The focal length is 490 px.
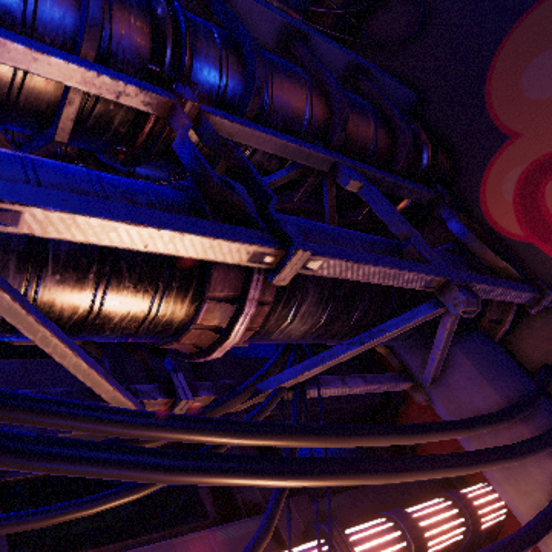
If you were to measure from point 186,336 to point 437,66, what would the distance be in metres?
8.04

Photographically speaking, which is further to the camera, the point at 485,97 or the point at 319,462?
the point at 485,97

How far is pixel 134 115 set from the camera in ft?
17.3

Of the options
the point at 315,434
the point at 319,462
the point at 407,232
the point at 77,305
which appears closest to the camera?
the point at 319,462

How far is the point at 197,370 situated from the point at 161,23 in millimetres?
3552

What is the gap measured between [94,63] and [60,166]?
1.53m

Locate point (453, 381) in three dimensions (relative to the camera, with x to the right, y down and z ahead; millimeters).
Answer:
(2412, 1528, 7262)

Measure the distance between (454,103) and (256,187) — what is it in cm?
632

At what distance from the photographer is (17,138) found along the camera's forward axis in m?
5.75

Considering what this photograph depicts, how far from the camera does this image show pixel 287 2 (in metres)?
11.4

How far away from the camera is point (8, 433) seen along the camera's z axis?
199 centimetres

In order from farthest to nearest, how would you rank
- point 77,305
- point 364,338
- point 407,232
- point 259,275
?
point 407,232
point 364,338
point 259,275
point 77,305

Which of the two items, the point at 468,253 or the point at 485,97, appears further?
the point at 485,97

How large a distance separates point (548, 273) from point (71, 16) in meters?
7.36

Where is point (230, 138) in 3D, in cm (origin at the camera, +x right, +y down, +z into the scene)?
(-54, -146, 560)

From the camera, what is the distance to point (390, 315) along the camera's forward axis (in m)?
5.94

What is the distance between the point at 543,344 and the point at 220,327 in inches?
235

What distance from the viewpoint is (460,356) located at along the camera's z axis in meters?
7.25

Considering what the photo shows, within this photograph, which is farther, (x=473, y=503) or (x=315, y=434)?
(x=473, y=503)

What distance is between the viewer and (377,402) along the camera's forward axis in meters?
11.2

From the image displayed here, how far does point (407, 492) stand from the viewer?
9361 millimetres

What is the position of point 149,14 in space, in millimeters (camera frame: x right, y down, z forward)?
(-1317, -2585, 5189)

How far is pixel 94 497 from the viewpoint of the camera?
2.95 metres
